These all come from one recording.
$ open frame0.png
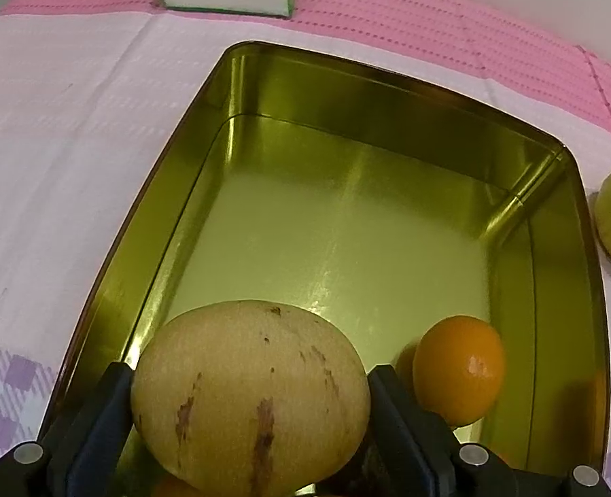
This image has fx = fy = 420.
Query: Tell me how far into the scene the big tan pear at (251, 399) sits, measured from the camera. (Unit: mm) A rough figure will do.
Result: 87 mm
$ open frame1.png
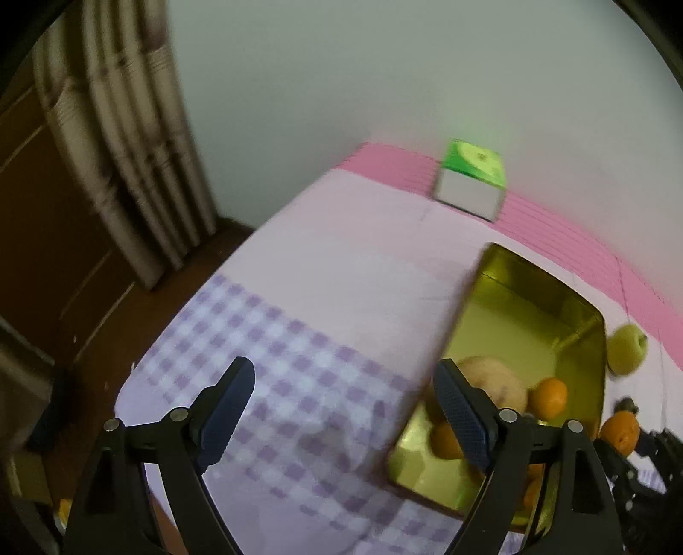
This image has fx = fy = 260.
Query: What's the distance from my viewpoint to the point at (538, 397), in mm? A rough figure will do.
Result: 166 mm
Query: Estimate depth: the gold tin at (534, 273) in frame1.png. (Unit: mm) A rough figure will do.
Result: 221 mm
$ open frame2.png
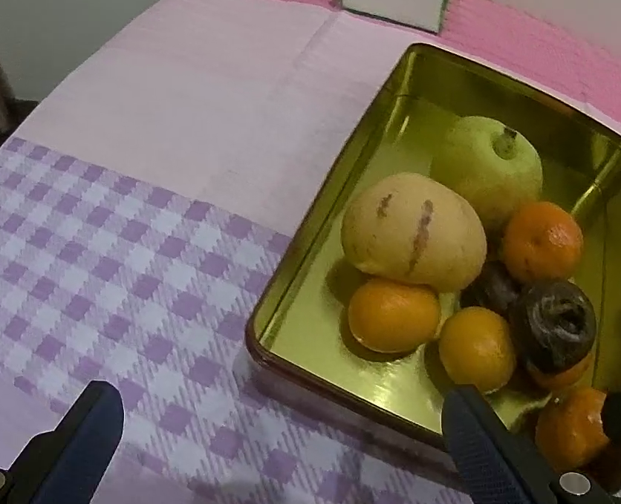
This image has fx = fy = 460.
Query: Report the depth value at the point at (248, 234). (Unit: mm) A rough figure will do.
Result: 243 mm
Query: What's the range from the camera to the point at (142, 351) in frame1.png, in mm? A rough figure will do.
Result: 738 mm
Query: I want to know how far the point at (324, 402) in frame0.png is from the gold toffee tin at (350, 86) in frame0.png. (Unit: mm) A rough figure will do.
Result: 144 mm
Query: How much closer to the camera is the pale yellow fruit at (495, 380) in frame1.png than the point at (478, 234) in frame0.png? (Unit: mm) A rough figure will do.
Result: 61 mm
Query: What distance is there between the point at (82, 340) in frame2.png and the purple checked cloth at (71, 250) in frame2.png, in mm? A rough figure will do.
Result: 55 mm
